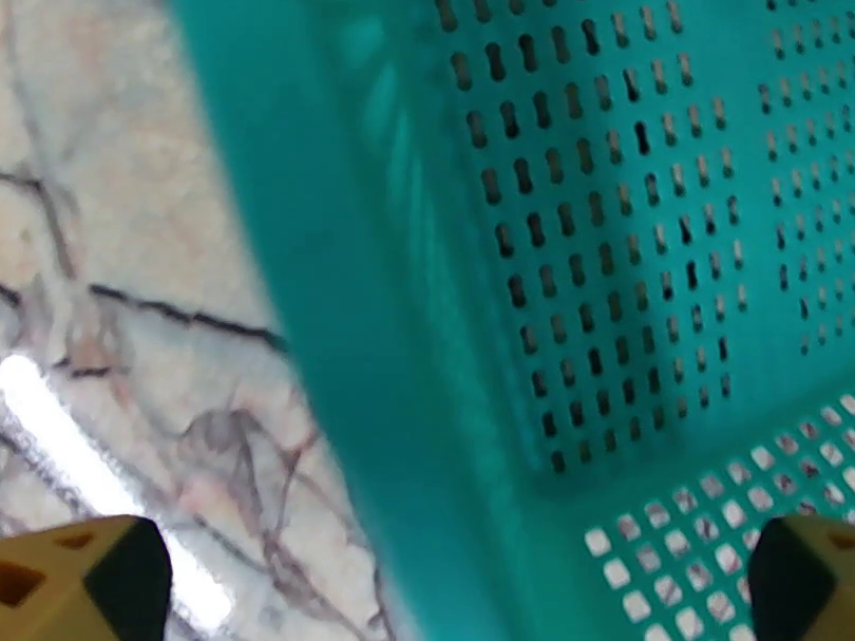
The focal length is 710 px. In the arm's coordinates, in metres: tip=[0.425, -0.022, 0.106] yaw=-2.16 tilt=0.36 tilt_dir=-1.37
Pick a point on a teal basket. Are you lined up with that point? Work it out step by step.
Teal basket: pixel (686, 89)
Going straight down, the gripper lands at: (334, 318)
Offset right in the image ≈ 0.095 m
Offset up in the image ≈ 0.059 m
Image right, in the arm's axes = (cos(yaw), sin(yaw)) = (cos(-2.16), sin(-2.16)) = (-0.556, -0.831)
Image up, in the arm's axes = (-sin(yaw), cos(yaw)) = (0.831, -0.556)
Move = offset right · image right + offset up · image up = 0.095 · (-0.556, -0.831) + 0.059 · (0.831, -0.556) = (-0.004, -0.112) m
New position = tip + move = (0.425, -0.022) + (-0.004, -0.112) = (0.421, -0.134) m
Distance to move = √((-0.004)² + (-0.112)²) = 0.112 m
Lined up (within 0.02 m)? 0.112 ≥ 0.02, so no
